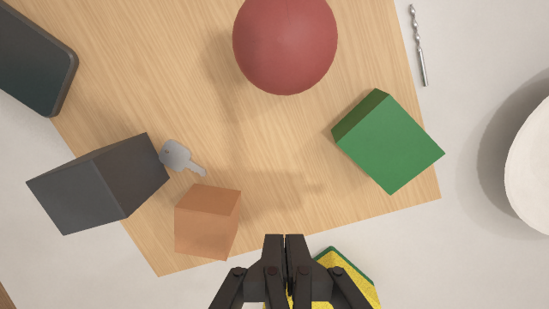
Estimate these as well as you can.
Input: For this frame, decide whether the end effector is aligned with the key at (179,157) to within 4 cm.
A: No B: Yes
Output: A
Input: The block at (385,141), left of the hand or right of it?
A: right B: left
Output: A
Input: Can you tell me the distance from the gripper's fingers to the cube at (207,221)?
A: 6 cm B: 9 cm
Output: B
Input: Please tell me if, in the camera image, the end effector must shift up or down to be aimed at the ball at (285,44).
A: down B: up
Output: B
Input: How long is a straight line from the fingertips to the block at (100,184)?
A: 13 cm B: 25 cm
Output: A
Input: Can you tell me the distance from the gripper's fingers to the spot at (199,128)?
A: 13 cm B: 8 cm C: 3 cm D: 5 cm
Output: A
